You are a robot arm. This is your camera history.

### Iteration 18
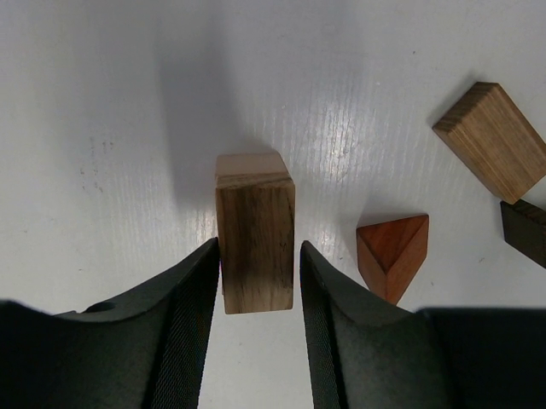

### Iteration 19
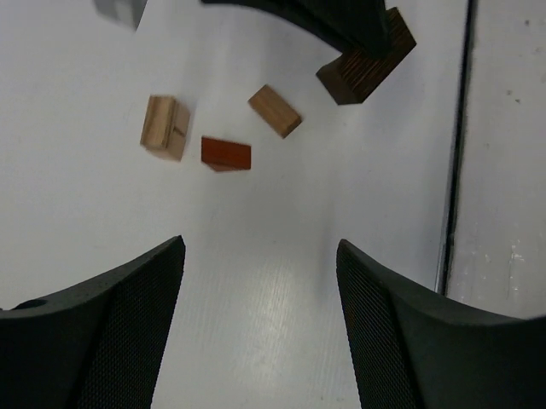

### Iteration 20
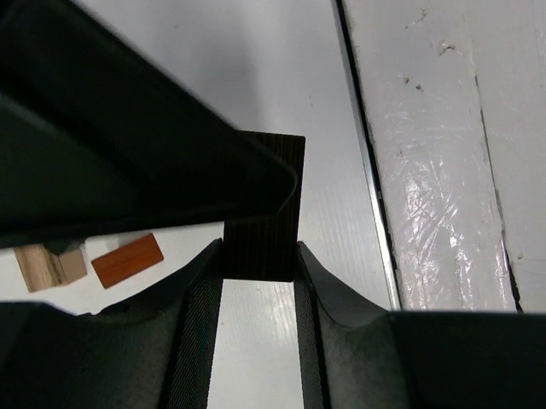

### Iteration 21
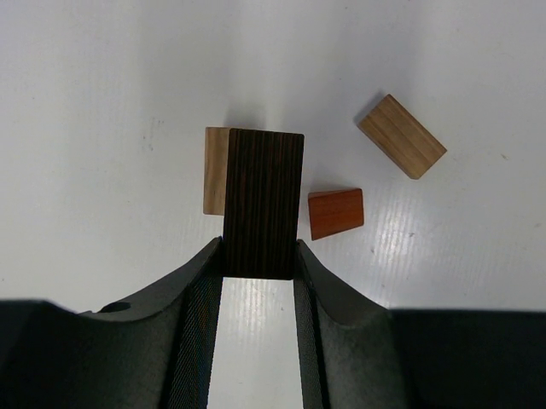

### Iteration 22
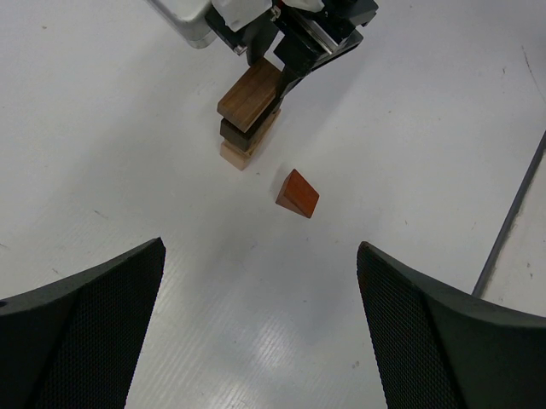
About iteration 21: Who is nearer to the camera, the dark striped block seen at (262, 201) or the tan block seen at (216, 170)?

The dark striped block

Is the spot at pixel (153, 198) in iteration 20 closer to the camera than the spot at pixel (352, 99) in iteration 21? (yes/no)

Yes

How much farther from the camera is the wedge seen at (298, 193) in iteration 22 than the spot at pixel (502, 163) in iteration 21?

85 mm

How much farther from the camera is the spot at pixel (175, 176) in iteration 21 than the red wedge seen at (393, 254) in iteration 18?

117 mm

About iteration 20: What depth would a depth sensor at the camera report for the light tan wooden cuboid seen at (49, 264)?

305 mm

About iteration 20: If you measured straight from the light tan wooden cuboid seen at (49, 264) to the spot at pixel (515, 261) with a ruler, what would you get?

422 mm

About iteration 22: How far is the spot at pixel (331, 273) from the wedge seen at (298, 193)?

94 mm

